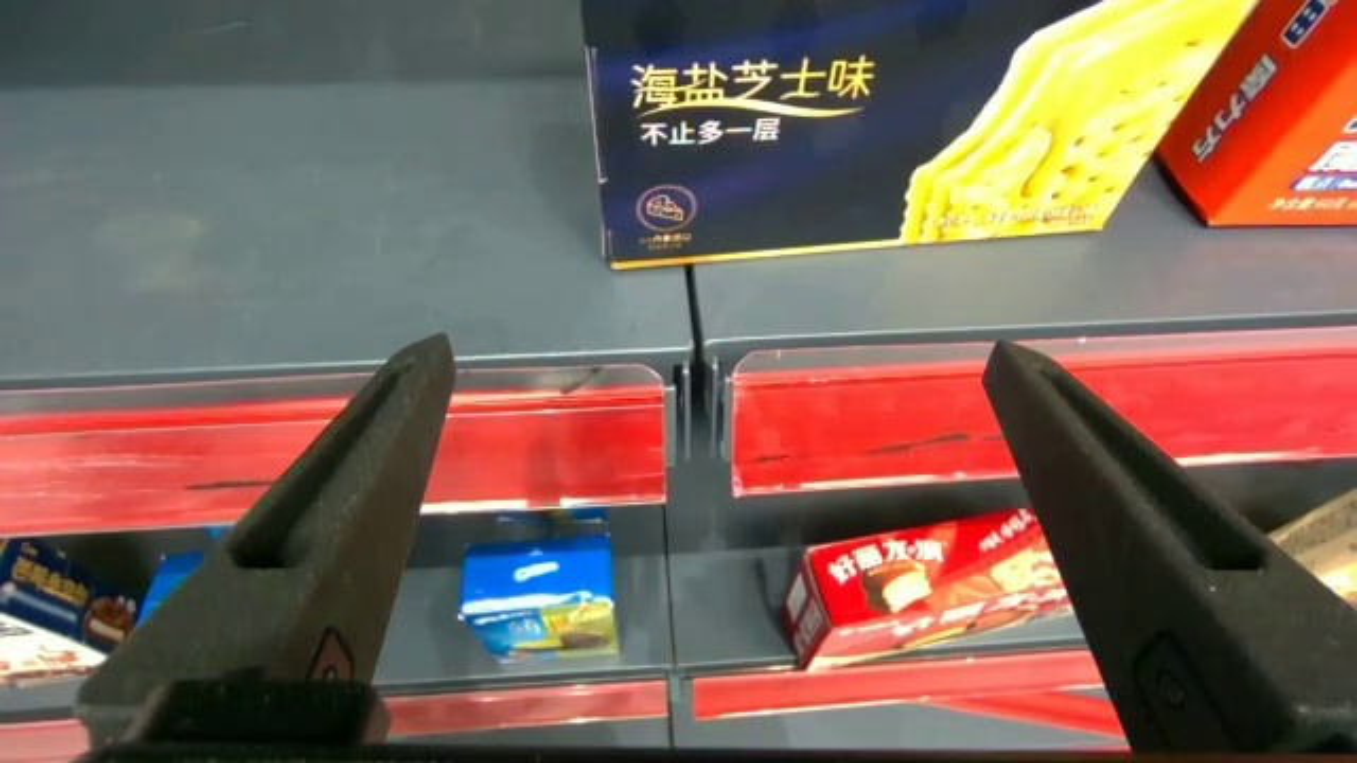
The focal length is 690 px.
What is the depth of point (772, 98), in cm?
16.8
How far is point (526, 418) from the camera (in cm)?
19.1
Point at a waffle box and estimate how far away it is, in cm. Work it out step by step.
Location: (832, 126)
Opposite edges: (596, 134), (1160, 134)
Size in the image = 1160 - 596 = 564 px
Real size: about 15.4 cm
Distance from the camera = focal length * real size / size in the image = 690 * 15.4 / 564 = 18.8 cm
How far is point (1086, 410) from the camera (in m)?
0.103
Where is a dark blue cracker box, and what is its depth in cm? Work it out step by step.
Location: (539, 613)
Opposite edges: (462, 605), (612, 594)
Size in the image = sqrt((612 - 462)^2 + (605 - 594)^2) = 150 px
Real size: about 9.4 cm
Distance from the camera = focal length * real size / size in the image = 690 * 9.4 / 150 = 43.2 cm
